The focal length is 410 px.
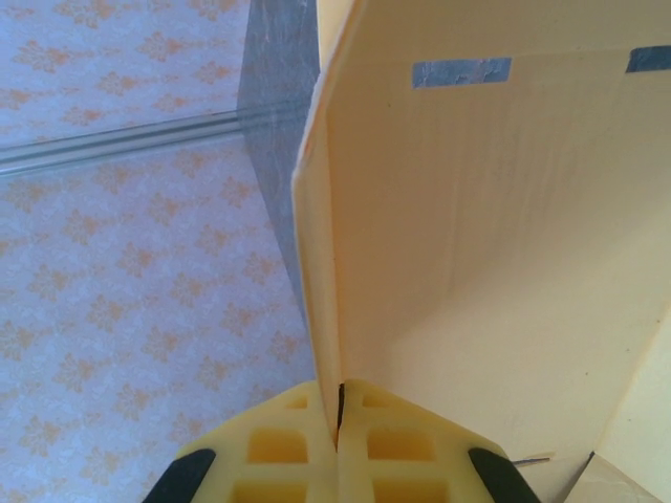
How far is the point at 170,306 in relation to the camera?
2.159 feet

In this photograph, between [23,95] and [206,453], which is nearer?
[206,453]

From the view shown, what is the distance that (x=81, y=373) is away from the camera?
60.6 cm

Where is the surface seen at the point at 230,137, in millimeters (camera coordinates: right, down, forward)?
(-195, -196, 726)

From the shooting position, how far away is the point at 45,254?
0.616m

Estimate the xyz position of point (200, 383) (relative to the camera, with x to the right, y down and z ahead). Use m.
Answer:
(-0.222, 0.216, 0.653)

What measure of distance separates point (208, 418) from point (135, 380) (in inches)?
4.96

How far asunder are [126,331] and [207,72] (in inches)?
16.04

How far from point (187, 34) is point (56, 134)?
0.289 meters

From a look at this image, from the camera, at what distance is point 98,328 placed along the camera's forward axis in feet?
2.039

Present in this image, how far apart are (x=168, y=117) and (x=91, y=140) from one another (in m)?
0.122

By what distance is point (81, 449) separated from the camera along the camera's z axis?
59.1cm

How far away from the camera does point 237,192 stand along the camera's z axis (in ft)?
2.362

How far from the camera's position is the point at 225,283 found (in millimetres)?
689

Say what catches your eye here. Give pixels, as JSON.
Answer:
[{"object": "paper box", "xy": [471, 232]}]

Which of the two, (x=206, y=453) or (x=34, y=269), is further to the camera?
(x=34, y=269)

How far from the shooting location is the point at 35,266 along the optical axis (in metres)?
0.609
